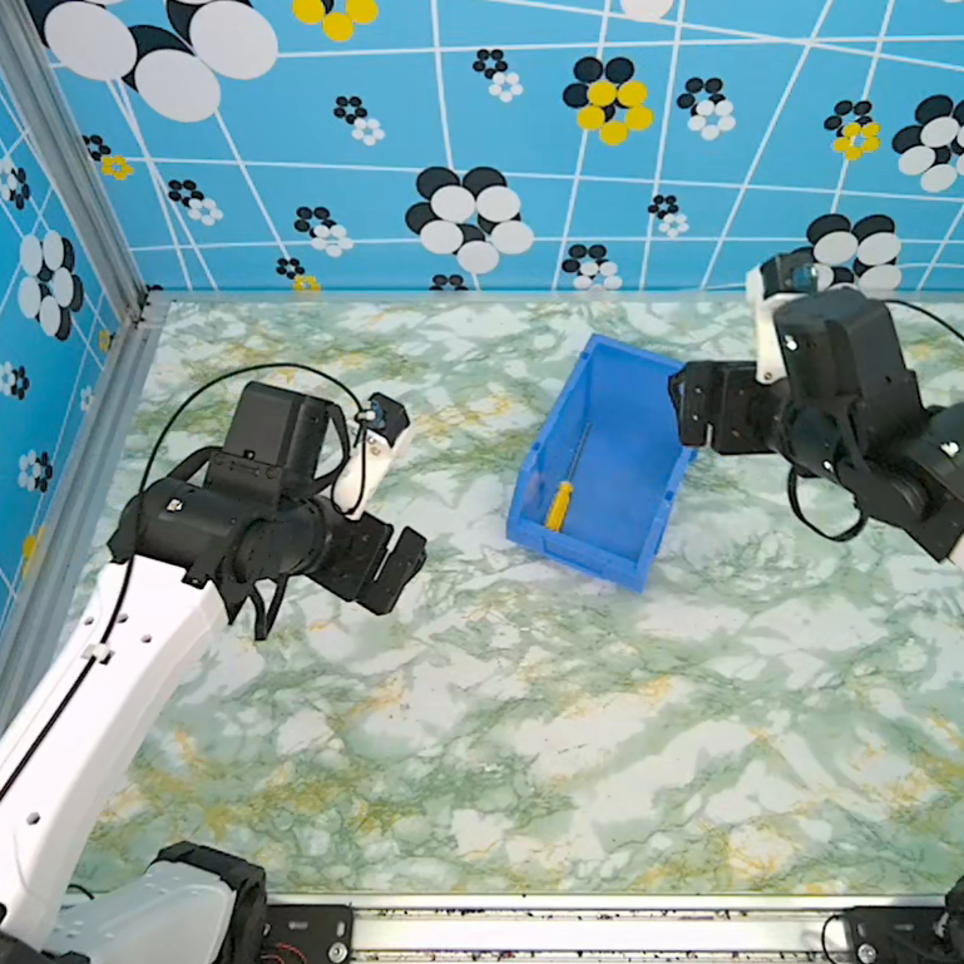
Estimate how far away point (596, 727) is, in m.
0.876
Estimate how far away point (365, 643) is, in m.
0.929
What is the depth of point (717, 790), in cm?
83.6
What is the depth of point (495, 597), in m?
0.956
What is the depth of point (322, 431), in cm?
62.6
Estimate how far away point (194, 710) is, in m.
0.884
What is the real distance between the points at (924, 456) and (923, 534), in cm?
5.1
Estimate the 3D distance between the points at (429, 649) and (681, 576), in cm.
27.5
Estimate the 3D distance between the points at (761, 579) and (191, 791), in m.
0.590
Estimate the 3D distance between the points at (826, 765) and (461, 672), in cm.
35.1
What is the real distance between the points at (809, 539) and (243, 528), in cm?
67.8
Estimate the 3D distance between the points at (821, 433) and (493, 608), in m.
0.465
